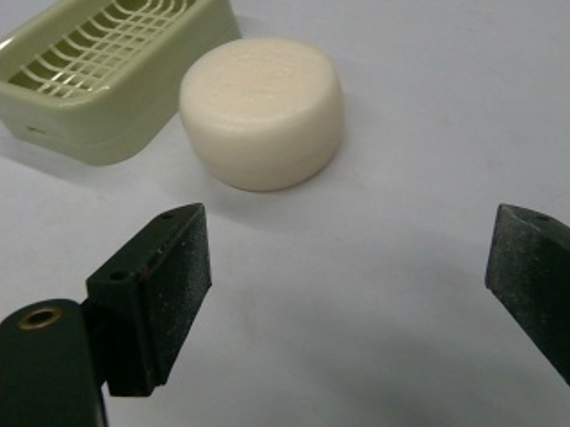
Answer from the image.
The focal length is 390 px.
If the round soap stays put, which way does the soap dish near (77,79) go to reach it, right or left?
Right
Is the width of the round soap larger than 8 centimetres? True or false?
False
